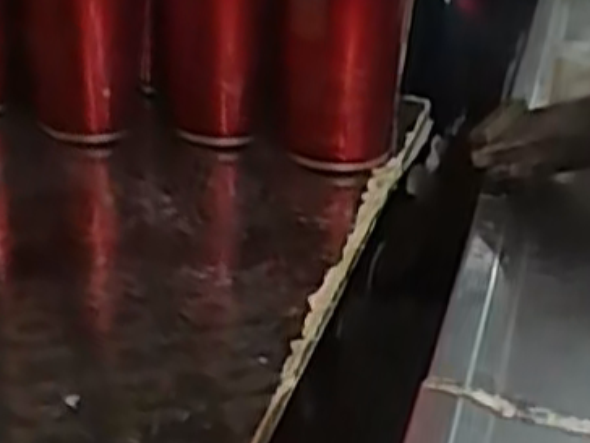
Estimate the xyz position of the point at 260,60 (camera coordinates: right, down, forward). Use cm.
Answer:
(-2.6, -12.1, 79.2)

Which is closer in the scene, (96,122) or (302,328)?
(302,328)

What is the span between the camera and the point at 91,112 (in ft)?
2.642

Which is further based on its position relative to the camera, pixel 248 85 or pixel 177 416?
pixel 248 85

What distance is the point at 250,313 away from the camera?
58.0 cm

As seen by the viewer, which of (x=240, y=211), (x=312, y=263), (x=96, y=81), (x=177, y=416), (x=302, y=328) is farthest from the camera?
(x=96, y=81)

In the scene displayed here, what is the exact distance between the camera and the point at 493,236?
2.597 ft

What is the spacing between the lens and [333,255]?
0.646 meters

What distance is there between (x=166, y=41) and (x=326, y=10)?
16.3cm

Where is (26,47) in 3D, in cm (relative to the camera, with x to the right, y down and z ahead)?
(-20.7, -13.4, 81.3)

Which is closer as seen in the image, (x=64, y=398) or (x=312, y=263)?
(x=64, y=398)

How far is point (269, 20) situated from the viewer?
0.772 m

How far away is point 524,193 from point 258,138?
0.724 feet

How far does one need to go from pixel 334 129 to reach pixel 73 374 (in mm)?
323

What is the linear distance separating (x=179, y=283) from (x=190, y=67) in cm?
24.8

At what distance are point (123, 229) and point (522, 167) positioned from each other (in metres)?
0.342

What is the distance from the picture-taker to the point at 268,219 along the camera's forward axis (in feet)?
2.280

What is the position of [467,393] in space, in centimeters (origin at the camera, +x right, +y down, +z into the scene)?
(9.8, 9.8, 59.9)

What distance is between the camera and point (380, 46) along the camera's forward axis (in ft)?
2.653

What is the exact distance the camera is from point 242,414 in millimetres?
491

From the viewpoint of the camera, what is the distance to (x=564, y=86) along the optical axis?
1032 mm

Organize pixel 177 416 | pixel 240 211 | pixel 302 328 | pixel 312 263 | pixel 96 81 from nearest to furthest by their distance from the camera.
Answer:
1. pixel 177 416
2. pixel 302 328
3. pixel 312 263
4. pixel 240 211
5. pixel 96 81

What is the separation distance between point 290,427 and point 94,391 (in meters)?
0.352
